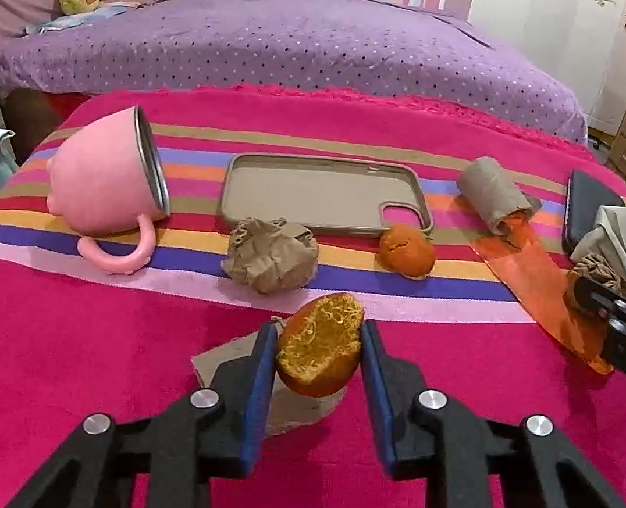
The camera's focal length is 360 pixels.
1. If I'm looking through this camera, how far away is pixel <113, 308>? I need it in cm. Leave out the unit.
17.7
2. the depth at pixel <129, 365>? I need it in cm. Leave out the unit.
15.5
3. checking depth order, pixel <35, 125> or pixel <399, 15> nearer the camera?
pixel <35, 125>
4. How much distance lies between pixel <459, 64> and pixel <35, 125>, point to point? I need it in cm. Leave out the unit.
137.9
5. Is pixel <414, 350> set back farther from the camera than pixel <459, 64>? Yes or no?
no
